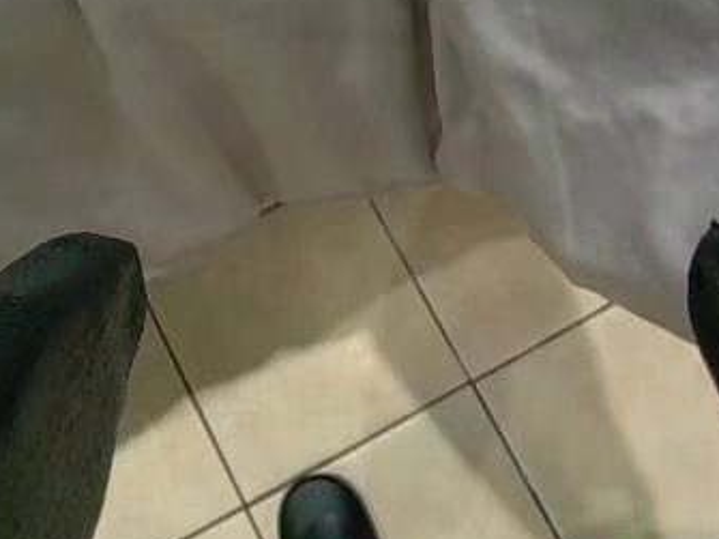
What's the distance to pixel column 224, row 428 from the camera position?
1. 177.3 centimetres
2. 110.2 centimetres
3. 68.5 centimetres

3

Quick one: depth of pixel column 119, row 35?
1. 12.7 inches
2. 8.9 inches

1

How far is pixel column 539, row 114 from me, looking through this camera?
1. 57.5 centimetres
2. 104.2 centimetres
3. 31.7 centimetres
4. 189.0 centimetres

3

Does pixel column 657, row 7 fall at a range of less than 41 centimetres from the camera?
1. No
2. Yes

2

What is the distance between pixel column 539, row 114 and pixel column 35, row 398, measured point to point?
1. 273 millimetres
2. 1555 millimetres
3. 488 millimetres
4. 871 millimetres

1

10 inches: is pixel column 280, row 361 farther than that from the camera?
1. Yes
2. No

1

